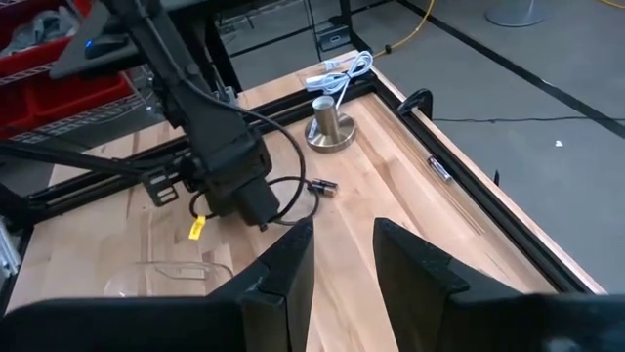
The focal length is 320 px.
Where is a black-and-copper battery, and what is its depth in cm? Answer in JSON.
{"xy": [324, 187], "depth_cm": 52.0}
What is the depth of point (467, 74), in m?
2.034
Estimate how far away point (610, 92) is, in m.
1.711
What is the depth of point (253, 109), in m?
0.687
